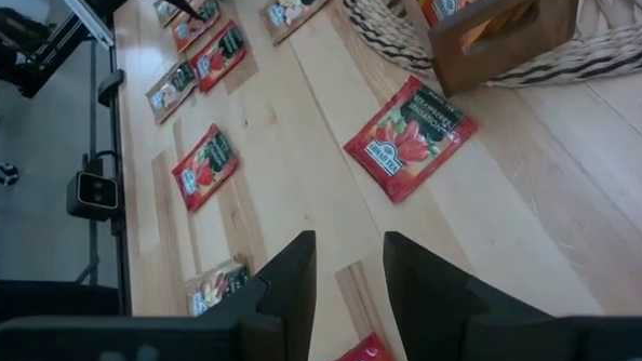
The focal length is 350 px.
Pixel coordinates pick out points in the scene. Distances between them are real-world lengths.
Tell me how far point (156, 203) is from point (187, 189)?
54 millimetres

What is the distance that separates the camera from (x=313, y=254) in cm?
9.2

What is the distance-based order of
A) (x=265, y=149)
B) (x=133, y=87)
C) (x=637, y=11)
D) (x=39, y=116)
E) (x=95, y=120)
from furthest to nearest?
(x=39, y=116) → (x=95, y=120) → (x=133, y=87) → (x=265, y=149) → (x=637, y=11)

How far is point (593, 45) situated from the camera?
0.209 meters

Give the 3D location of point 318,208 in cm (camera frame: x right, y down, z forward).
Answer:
(-0.2, 2.2, 27.7)

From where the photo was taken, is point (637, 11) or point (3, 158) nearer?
point (637, 11)

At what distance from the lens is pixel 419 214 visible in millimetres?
235

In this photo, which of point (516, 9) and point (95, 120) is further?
point (95, 120)

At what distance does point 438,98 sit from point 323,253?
0.139m

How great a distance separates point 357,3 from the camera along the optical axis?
1.035 ft

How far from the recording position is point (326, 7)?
34.2 centimetres

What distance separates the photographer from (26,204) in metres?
2.631

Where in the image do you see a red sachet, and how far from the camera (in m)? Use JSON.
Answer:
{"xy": [411, 136], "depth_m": 0.251}

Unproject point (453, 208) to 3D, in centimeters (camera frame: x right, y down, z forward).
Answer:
(8.5, 1.8, 22.5)

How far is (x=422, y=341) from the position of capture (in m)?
0.078

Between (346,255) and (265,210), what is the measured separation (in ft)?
0.290

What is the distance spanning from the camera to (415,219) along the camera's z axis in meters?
0.235

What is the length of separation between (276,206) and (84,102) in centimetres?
298.9
